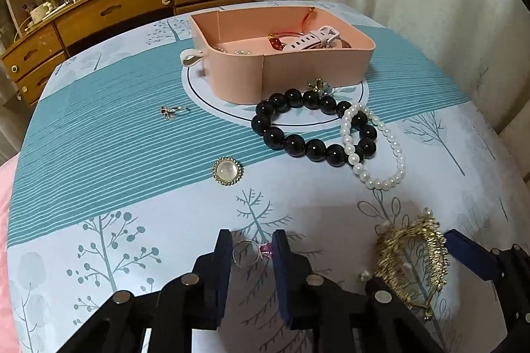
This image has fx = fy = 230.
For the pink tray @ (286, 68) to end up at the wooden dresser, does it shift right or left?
Left.
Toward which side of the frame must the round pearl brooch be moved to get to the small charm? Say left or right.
Right.
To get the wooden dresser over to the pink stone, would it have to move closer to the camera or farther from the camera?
Closer.
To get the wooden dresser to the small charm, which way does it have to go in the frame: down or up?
Down.
